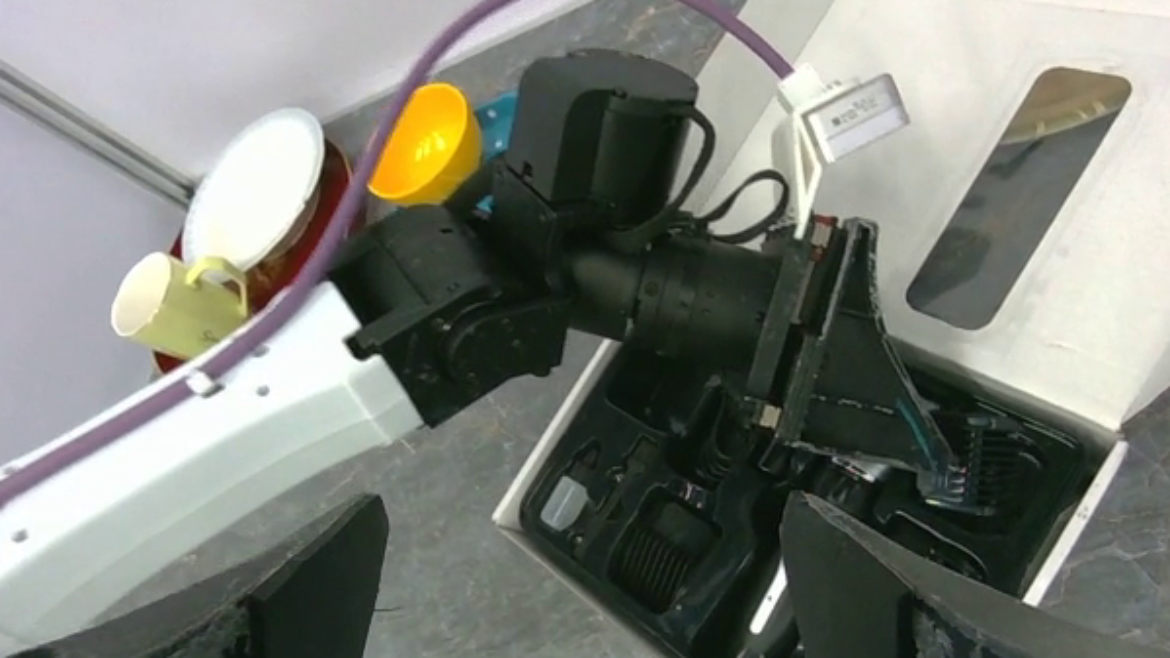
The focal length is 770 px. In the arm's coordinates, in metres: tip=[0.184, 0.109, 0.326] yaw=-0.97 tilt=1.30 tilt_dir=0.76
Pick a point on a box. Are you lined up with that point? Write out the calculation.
Box: at (1028, 45)
Going straight down, the gripper lands at: (859, 636)
Error right in the image ≈ 0.133 m
Error up in the image ≈ 0.299 m
Image right, in the arm's axes = (cos(yaw), sin(yaw)) = (cos(-0.97), sin(-0.97)) = (0.565, -0.825)
Image up, in the arm's axes = (-sin(yaw), cos(yaw)) = (0.825, 0.565)
Move = error right × image right + error up × image up = 0.133 × (0.565, -0.825) + 0.299 × (0.825, 0.565) = (0.322, 0.059) m
New position = tip + move = (0.184, 0.109) + (0.322, 0.059) = (0.506, 0.168) m
Length of the move = √(0.322² + 0.059²) = 0.327 m
Lined up (within 0.02 m)? 0.327 ≥ 0.02, so no
